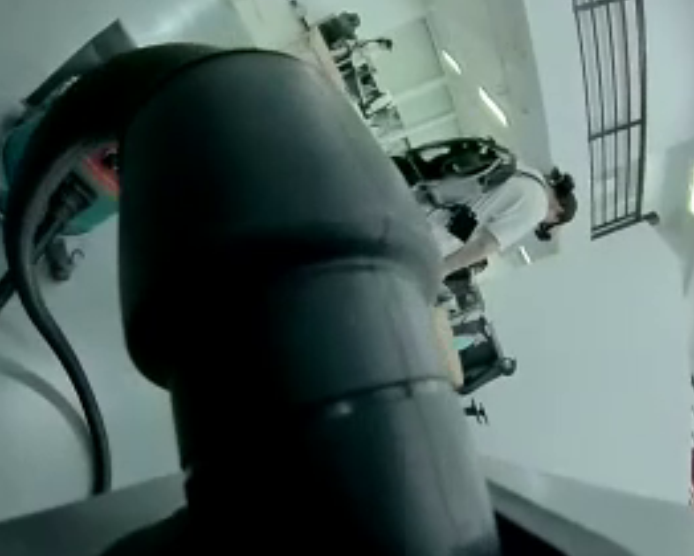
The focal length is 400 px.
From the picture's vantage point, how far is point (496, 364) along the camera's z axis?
148.72 inches

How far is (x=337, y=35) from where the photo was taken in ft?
24.210

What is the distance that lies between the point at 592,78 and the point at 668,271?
8.521ft

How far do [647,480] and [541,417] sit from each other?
4.118 ft

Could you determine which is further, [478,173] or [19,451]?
[478,173]

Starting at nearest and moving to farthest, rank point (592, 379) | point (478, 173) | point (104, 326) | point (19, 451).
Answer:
1. point (19, 451)
2. point (104, 326)
3. point (478, 173)
4. point (592, 379)

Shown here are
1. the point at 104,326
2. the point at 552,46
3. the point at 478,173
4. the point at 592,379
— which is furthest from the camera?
the point at 592,379

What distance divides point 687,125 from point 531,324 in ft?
11.184

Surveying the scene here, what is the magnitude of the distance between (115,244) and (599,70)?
15.528 ft

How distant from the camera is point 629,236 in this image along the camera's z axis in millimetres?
4763

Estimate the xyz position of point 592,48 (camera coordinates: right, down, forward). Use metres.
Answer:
(2.559, -2.385, 3.401)

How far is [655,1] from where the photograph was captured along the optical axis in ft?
9.691

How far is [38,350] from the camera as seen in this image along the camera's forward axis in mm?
841

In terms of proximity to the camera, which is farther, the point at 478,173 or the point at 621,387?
the point at 621,387

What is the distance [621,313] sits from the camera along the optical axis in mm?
4185

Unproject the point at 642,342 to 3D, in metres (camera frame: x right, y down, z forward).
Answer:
(3.322, 0.773, 3.881)

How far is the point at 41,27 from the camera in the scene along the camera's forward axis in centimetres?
104.1

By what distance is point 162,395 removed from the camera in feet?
3.890

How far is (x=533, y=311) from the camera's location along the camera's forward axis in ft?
15.436

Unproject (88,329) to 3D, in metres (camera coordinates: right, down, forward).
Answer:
(-0.713, 0.149, 1.005)

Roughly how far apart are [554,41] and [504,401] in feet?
12.569

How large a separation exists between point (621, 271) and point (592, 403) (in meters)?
1.844

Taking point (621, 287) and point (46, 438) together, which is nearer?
point (46, 438)
